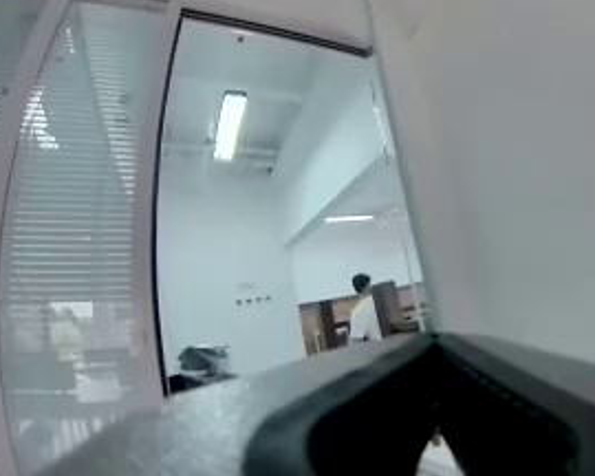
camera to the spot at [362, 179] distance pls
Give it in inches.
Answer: 103.1 in
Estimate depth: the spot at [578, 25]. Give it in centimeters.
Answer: 65.4 cm
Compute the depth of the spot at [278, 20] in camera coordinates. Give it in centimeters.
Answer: 121.1 cm
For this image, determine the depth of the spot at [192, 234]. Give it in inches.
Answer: 167.3 in
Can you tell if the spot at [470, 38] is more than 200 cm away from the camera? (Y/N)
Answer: N
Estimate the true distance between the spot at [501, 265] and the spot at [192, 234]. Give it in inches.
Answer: 148.6 in
